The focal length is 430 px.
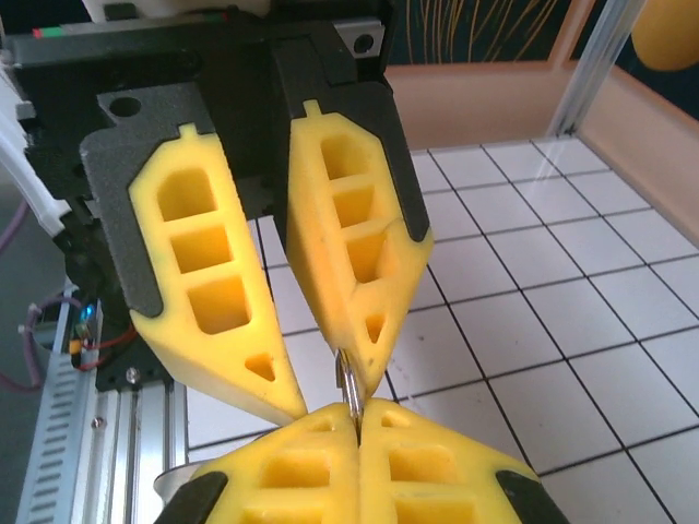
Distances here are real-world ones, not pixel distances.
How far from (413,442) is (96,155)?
0.08m

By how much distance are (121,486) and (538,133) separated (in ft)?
2.91

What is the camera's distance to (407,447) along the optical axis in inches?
2.78

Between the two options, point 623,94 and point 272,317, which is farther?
point 623,94

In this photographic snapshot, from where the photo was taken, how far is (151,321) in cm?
8.0

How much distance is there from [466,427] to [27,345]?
17.42 inches

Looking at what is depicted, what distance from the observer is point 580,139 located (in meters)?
0.80

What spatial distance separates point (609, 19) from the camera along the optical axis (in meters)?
0.71

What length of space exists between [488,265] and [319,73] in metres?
0.50

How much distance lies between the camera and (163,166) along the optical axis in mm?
86

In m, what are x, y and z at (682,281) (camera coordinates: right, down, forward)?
(0.442, 0.019, 0.567)

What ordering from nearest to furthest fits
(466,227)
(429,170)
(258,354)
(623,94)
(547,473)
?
(258,354) < (547,473) < (466,227) < (429,170) < (623,94)

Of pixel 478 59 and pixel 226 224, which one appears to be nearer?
pixel 226 224

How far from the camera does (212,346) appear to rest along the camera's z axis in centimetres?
8.3

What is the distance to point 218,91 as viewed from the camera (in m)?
0.11

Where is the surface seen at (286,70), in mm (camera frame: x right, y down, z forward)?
(-15, -46, 102)

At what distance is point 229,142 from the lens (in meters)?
0.12

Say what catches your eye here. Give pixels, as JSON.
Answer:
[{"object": "thin silvery keyring", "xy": [351, 388]}]
